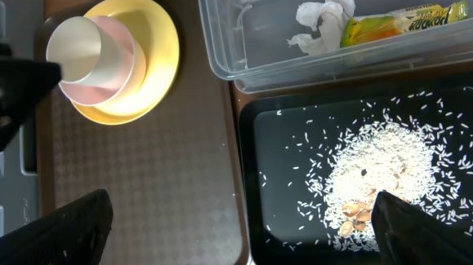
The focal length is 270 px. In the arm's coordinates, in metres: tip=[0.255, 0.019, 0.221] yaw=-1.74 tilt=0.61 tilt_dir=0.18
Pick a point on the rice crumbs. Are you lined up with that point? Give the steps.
Rice crumbs: at (381, 163)
Where the gripper would land if lowered straight down: (283, 173)
Gap right in the image ≈ 0.106 m
Gap up in the image ≈ 0.012 m
Image right, in the arm's axes = (cos(yaw), sin(yaw)) = (cos(-1.74), sin(-1.74)) = (-0.168, -0.986)
Image up, in the arm's axes = (-sin(yaw), cos(yaw)) = (0.986, -0.168)
Move = gap right * image right + gap up * image up = 0.106 * (-0.168, -0.986) + 0.012 * (0.986, -0.168) = (-0.006, -0.107) m
Target = tip + move = (0.255, 0.019) + (-0.006, -0.107) = (0.249, -0.088) m
Distance to move = sqrt((-0.006)^2 + (-0.107)^2) = 0.107 m
Lined up (within 0.02 m)? 0.107 >= 0.02, so no
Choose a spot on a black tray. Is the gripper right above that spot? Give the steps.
Black tray: at (282, 159)
Where the gripper would land if lowered straight down: (283, 173)
Gap right in the image ≈ -0.002 m
Gap up in the image ≈ 0.016 m
Image right, in the arm's axes = (cos(yaw), sin(yaw)) = (cos(-1.74), sin(-1.74)) = (-0.168, -0.986)
Image up, in the arm's axes = (-sin(yaw), cos(yaw)) = (0.986, -0.168)
Move = gap right * image right + gap up * image up = -0.002 * (-0.168, -0.986) + 0.016 * (0.986, -0.168) = (0.016, -0.001) m
Target = tip + move = (0.255, 0.019) + (0.016, -0.001) = (0.271, 0.018) m
Distance to move = sqrt(0.016^2 + (-0.001)^2) = 0.016 m
Lined up (within 0.02 m)? 0.016 < 0.02, so yes
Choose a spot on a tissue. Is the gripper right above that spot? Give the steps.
Tissue: at (324, 16)
Where the gripper would land if lowered straight down: (283, 173)
Gap right in the image ≈ 0.050 m
Gap up in the image ≈ 0.171 m
Image right, in the arm's axes = (cos(yaw), sin(yaw)) = (cos(-1.74), sin(-1.74)) = (-0.168, -0.986)
Image up, in the arm's axes = (-sin(yaw), cos(yaw)) = (0.986, -0.168)
Move = gap right * image right + gap up * image up = 0.050 * (-0.168, -0.986) + 0.171 * (0.986, -0.168) = (0.160, -0.078) m
Target = tip + move = (0.255, 0.019) + (0.160, -0.078) = (0.415, -0.059) m
Distance to move = sqrt(0.160^2 + (-0.078)^2) = 0.178 m
Lined up (within 0.02 m)? 0.178 >= 0.02, so no
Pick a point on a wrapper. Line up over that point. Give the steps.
Wrapper: at (396, 21)
Where the gripper would land if lowered straight down: (283, 173)
Gap right in the image ≈ 0.121 m
Gap up in the image ≈ 0.159 m
Image right, in the arm's axes = (cos(yaw), sin(yaw)) = (cos(-1.74), sin(-1.74)) = (-0.168, -0.986)
Image up, in the arm's axes = (-sin(yaw), cos(yaw)) = (0.986, -0.168)
Move = gap right * image right + gap up * image up = 0.121 * (-0.168, -0.986) + 0.159 * (0.986, -0.168) = (0.136, -0.146) m
Target = tip + move = (0.255, 0.019) + (0.136, -0.146) = (0.391, -0.127) m
Distance to move = sqrt(0.136^2 + (-0.146)^2) = 0.200 m
Lined up already (within 0.02 m)? 0.200 >= 0.02, so no
